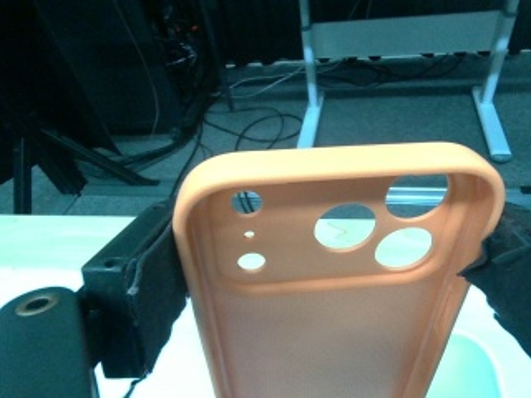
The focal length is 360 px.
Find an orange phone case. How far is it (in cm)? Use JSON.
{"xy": [324, 324], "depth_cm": 10.2}
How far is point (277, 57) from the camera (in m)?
1.998
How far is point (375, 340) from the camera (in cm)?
11.0
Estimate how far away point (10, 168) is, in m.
1.324
